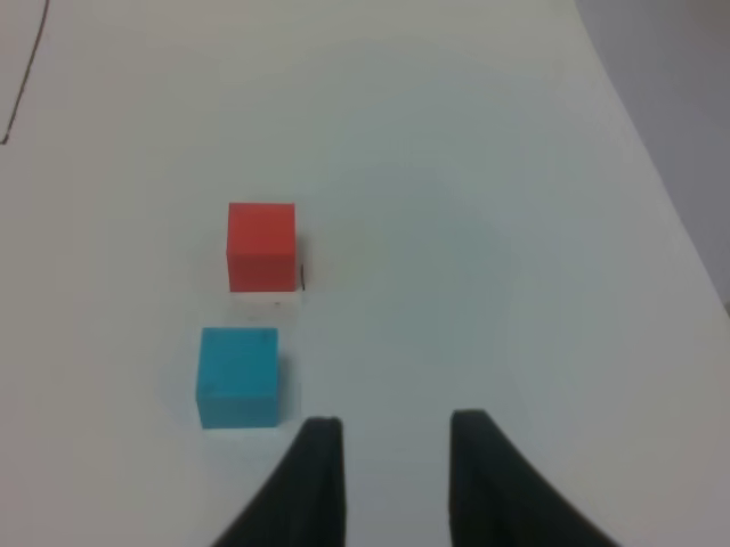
(1) If the cyan-blue cube seen at (237, 377) were pushed a little toward the left edge of the frame, would it get farther from the centre?
a: no
b: yes
Solution: b
(2) Would a line sliding down from the top of the photo reach the red cube seen at (260, 242) before the cyan-blue cube seen at (237, 377)?
a: no
b: yes
Solution: b
